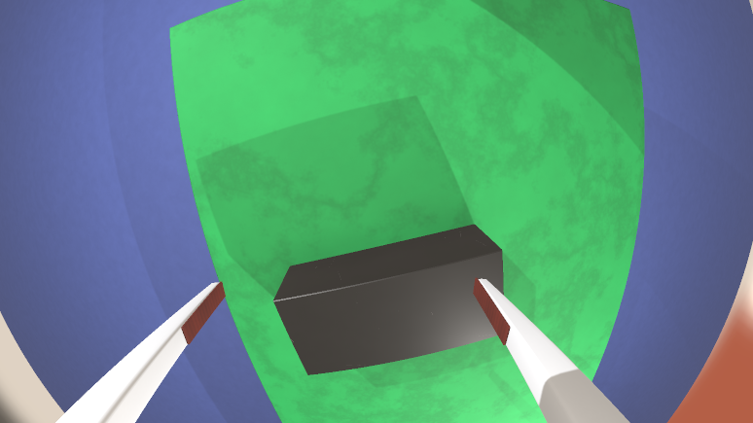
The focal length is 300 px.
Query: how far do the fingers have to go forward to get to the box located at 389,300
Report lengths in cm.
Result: Estimated 11.3cm.
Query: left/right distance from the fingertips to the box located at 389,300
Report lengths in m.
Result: For the box located at 389,300: 0.028m to the right.
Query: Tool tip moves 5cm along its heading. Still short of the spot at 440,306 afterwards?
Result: Yes.
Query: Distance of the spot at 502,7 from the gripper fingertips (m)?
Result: Around 0.310m to the spot at 502,7.
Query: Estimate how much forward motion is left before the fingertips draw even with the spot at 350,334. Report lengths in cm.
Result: 11.3cm along the approach axis.
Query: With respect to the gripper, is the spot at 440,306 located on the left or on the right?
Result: Going by the photo, right.
